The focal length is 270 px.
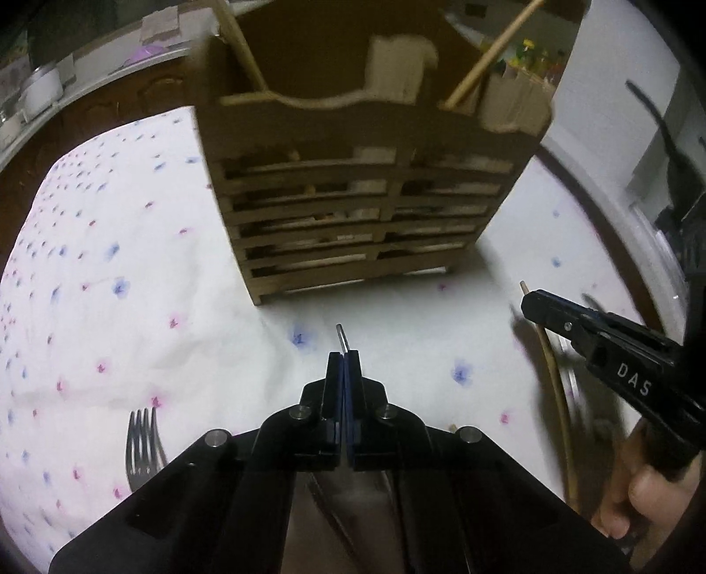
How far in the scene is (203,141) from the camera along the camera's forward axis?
6.7 cm

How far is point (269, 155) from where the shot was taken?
7.8cm

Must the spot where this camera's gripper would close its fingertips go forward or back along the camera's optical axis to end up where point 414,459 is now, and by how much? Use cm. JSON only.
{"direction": "back", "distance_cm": 7.4}

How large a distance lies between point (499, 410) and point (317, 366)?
0.115 m

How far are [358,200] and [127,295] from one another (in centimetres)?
16.0

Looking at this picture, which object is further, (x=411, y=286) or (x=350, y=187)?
(x=411, y=286)

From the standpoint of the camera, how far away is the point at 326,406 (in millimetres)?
79

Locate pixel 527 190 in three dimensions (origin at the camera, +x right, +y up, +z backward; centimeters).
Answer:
(23.8, 12.7, -26.8)

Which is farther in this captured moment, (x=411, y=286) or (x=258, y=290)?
(x=411, y=286)

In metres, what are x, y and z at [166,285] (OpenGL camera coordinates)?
(-0.112, 0.004, -0.151)

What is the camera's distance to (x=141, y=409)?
11.0 cm

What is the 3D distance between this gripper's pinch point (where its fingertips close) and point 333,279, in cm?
4.8

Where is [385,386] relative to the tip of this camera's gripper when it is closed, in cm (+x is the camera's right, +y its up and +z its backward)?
(2.5, -1.6, -0.8)

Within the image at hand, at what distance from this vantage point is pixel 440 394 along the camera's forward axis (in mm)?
138

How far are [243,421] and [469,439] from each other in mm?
105

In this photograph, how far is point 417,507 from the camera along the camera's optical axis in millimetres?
42

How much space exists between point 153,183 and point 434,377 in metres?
0.281

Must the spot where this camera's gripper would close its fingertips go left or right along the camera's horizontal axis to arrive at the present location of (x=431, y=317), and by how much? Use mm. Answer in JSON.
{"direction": "right", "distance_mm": 57}

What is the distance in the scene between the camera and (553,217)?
0.815ft

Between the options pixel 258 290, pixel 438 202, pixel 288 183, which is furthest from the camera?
pixel 258 290

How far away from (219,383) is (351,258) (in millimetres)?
96

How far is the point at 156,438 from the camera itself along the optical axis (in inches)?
4.09

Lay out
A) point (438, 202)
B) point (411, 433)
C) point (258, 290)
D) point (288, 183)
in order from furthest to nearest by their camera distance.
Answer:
point (258, 290), point (438, 202), point (288, 183), point (411, 433)

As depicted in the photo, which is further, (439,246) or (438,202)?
(439,246)

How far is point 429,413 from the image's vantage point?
13.2cm

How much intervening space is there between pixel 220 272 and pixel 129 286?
0.071 m

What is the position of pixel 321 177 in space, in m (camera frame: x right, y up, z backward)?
(-0.007, 0.041, -0.092)
